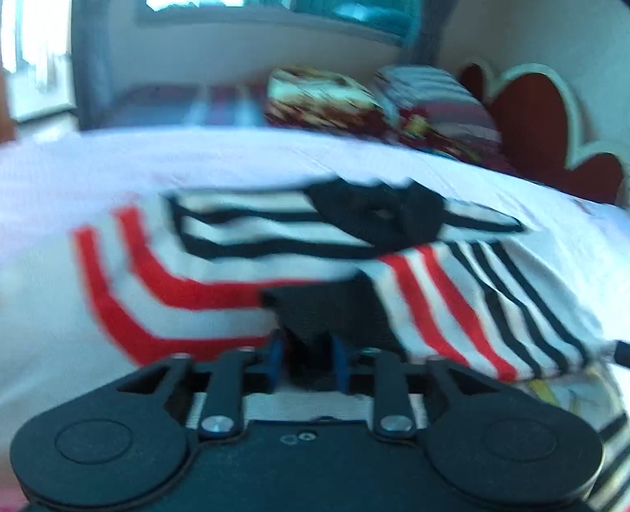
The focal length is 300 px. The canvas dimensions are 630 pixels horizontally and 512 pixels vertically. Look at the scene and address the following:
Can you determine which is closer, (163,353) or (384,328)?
(163,353)

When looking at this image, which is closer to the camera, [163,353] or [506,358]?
[163,353]

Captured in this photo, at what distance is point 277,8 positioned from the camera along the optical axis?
3.867ft

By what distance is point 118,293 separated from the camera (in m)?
0.152

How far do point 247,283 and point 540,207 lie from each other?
1.636 feet

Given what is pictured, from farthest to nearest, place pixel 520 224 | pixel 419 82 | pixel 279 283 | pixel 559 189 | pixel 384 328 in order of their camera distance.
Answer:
pixel 419 82, pixel 559 189, pixel 520 224, pixel 279 283, pixel 384 328

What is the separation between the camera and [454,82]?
1.222 meters

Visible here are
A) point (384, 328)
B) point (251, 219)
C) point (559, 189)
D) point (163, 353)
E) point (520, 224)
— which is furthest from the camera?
point (559, 189)

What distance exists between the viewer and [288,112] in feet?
3.342

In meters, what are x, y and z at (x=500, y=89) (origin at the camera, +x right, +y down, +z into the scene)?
(1.018, -0.918, 1.237)

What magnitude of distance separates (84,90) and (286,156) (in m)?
1.552

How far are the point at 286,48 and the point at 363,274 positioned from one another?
5.261ft

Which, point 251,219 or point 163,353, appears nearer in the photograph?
point 163,353

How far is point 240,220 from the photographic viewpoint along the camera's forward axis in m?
0.215

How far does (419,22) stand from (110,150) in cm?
177.8

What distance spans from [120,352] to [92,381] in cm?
2.3

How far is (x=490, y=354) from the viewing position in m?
0.174

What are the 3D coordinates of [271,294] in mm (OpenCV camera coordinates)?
(-22, 20, 154)

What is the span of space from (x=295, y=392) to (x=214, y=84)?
1668 millimetres

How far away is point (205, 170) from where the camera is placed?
263mm

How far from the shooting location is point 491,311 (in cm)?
19.9

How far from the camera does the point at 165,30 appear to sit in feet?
3.559

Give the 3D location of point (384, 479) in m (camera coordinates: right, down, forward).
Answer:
(0.014, 0.042, 0.044)
